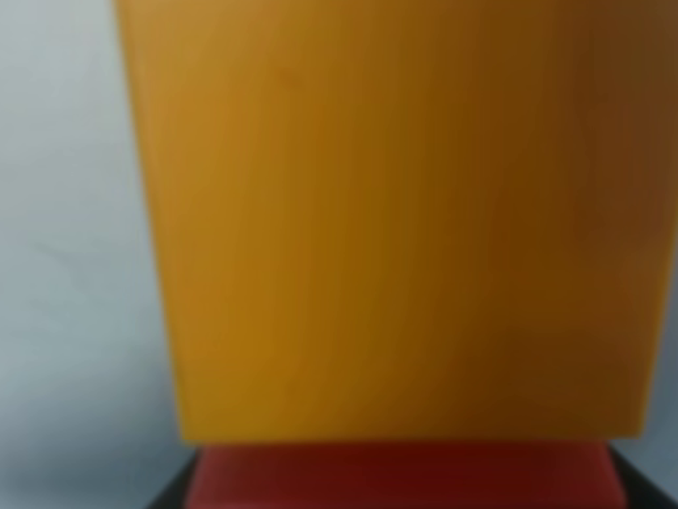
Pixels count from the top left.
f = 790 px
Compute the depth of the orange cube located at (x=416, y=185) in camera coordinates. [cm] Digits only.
7.4
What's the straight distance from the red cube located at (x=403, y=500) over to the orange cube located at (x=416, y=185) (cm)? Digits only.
3.7
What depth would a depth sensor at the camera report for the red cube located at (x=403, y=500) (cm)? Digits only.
8.8
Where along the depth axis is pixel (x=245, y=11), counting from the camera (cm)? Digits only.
6.7
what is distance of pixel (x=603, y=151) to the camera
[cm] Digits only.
7.2
